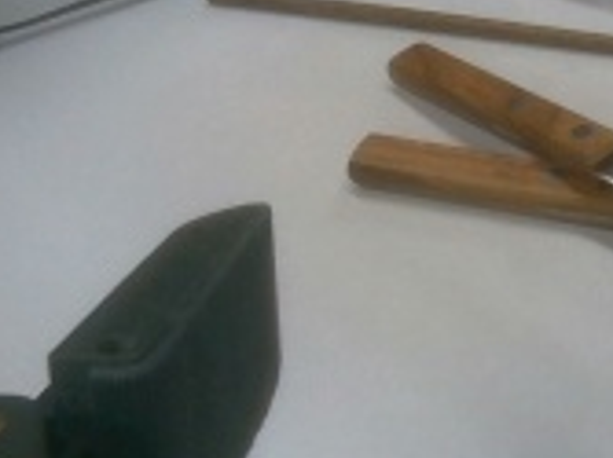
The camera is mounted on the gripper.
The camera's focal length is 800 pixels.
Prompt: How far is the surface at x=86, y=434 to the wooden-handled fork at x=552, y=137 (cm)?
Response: Approximately 15.4cm

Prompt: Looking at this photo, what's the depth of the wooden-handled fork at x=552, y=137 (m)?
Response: Approximately 0.195m

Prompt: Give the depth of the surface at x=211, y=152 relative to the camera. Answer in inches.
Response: Approximately 10.7in

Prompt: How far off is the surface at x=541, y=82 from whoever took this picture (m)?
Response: Approximately 0.240m

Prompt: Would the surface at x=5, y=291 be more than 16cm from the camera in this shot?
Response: Yep

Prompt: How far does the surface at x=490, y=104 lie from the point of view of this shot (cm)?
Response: Approximately 21.7cm

